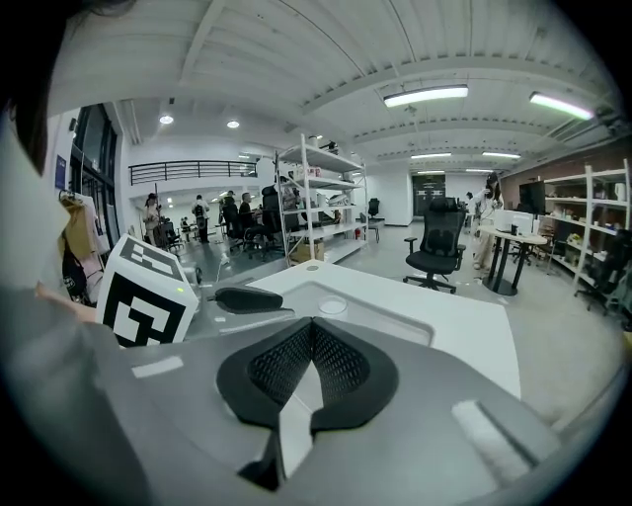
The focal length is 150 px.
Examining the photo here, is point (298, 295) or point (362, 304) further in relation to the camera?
point (298, 295)

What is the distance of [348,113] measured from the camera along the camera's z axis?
1677 mm

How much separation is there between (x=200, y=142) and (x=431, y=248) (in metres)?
6.57

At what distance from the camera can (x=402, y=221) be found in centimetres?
412.5

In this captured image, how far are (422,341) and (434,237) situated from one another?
1.35 meters

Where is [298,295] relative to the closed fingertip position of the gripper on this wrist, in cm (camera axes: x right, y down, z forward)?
(-3.1, 4.3, 20.5)

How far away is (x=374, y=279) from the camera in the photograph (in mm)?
375

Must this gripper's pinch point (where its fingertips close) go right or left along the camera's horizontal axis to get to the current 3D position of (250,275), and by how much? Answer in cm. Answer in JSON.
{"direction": "left", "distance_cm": 66.1}

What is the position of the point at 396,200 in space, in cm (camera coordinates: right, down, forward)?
(240.6, -151.1, 405.8)

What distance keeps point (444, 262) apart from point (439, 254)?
181 mm

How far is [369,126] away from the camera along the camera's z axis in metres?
2.02

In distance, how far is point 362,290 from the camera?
33.1 centimetres

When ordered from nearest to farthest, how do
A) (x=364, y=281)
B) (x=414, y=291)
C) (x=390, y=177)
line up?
(x=414, y=291) → (x=364, y=281) → (x=390, y=177)

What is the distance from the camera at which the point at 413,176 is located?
396.8 cm

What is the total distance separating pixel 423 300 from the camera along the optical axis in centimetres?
26.1

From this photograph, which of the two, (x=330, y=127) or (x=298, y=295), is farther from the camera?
(x=330, y=127)

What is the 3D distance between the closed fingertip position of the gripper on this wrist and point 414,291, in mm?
302

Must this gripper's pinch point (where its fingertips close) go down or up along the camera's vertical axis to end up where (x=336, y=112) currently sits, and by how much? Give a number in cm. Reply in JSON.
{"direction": "up", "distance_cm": 200.1}

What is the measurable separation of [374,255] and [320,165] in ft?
5.00

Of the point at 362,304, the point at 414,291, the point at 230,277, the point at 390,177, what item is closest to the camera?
the point at 362,304

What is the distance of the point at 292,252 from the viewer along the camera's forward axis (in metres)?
1.68

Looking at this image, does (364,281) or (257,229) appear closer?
(364,281)

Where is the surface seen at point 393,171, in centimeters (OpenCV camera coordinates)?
(230.0, -235.6, 387.2)

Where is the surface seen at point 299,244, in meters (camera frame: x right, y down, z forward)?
(-0.178, -0.061, 1.575)

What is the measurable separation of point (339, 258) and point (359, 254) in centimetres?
60.3

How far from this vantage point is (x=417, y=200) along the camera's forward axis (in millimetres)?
4096

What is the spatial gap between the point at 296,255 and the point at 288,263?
15.2 cm
